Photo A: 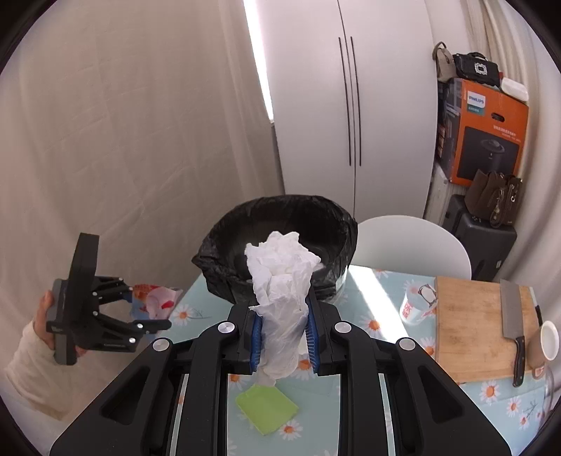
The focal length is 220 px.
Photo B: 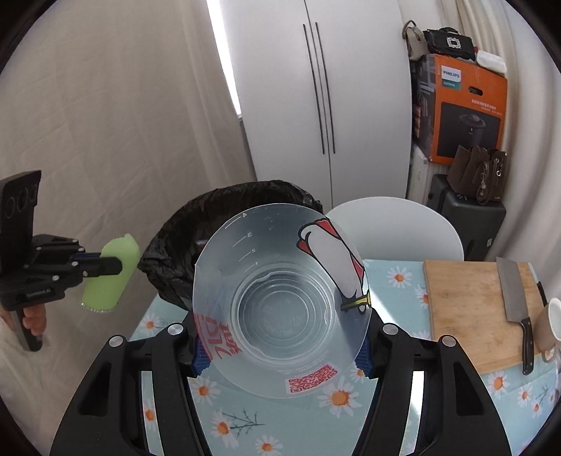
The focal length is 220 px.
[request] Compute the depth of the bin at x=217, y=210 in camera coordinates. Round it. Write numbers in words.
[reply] Forty-one centimetres
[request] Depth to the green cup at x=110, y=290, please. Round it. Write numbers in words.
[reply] Seventeen centimetres
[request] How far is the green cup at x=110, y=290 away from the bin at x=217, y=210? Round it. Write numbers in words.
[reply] Twenty-seven centimetres
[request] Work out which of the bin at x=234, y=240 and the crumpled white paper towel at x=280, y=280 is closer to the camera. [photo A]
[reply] The crumpled white paper towel
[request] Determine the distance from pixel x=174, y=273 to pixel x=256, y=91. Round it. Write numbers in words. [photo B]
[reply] One hundred eighteen centimetres
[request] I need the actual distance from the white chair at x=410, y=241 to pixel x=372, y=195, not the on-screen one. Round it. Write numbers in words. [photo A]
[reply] Eighty-eight centimetres
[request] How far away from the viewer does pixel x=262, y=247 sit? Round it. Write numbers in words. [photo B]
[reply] Nine centimetres
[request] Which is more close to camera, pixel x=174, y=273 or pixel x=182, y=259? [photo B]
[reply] Pixel x=174, y=273
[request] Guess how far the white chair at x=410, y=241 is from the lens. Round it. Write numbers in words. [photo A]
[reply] Fifty centimetres
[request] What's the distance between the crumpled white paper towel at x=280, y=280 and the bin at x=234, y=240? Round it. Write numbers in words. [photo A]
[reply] Thirty-six centimetres
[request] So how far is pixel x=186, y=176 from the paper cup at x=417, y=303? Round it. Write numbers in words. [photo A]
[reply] Seventy-nine centimetres
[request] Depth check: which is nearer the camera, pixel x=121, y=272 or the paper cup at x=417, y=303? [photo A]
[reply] The paper cup at x=417, y=303
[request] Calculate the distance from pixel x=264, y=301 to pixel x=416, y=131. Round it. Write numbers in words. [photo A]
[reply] One hundred twenty-nine centimetres
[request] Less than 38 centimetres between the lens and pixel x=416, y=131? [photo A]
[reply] No
